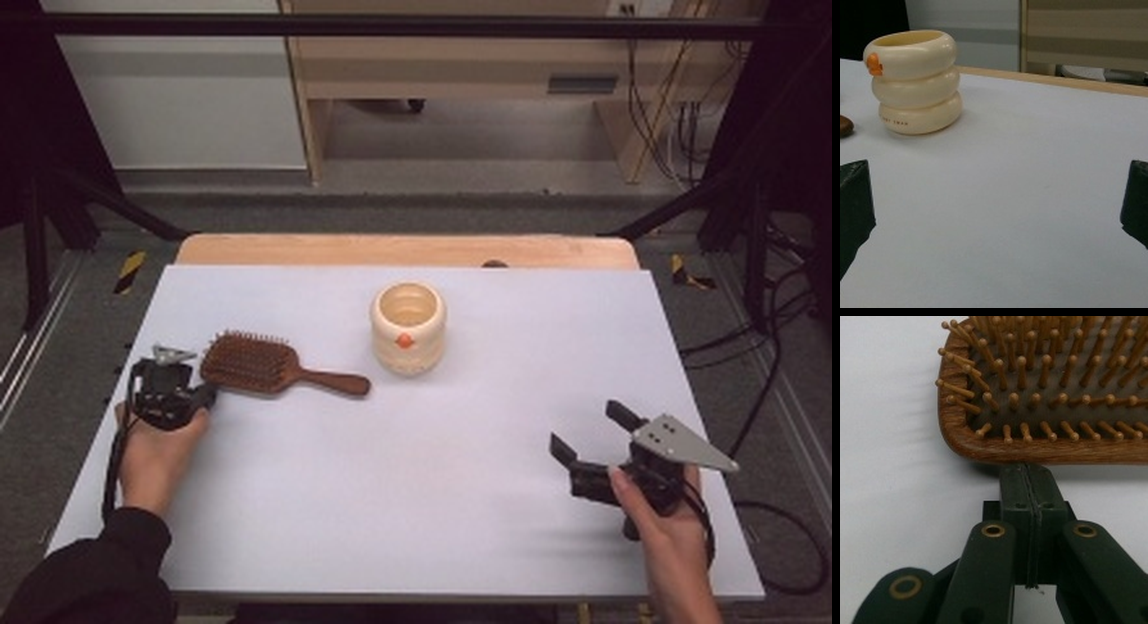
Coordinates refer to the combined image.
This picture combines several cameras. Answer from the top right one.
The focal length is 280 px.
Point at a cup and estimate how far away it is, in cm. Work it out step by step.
Pixel: (913, 80)
Endpoints: (872, 86), (958, 78)
Span in pixels = √((958 - 872)² + (86 - 78)²) = 86 px
True span ≈ 9.4 cm
Depth = focal length × true span / span in pixels = 280 × 9.4 / 86 = 30.6 cm
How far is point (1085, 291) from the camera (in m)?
0.159
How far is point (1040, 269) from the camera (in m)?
0.174
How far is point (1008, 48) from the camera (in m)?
1.484
